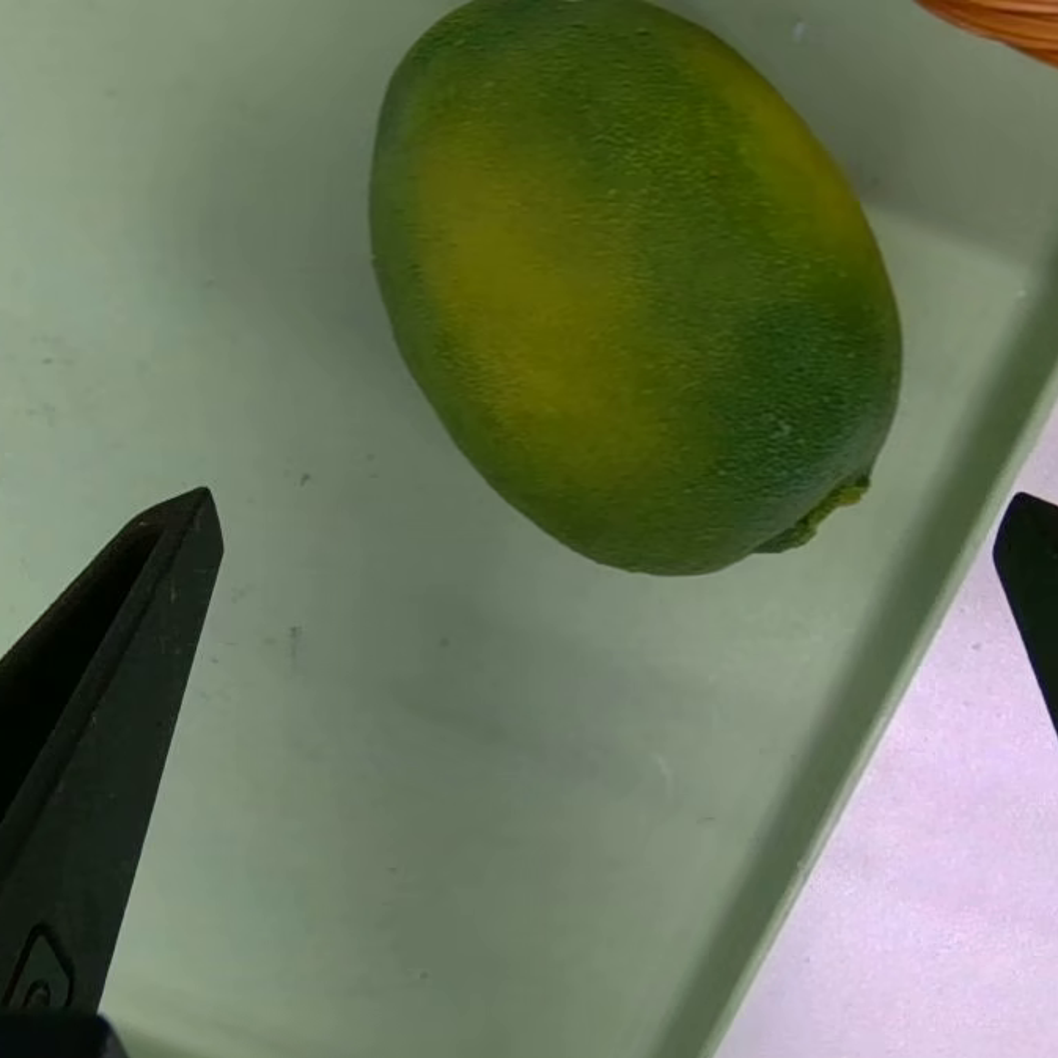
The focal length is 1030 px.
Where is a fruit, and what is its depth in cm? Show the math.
Pixel: (629, 269)
Opposite edges: (430, 402), (824, 152)
Apparent size = √((824 - 430)² + (402 - 152)²) = 467 px
Real size ≈ 5.9 cm
Distance = focal length × real size / apparent size = 1030 × 5.9 / 467 = 13.0 cm
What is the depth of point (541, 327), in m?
0.12
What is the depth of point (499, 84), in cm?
12.5
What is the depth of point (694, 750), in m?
0.21
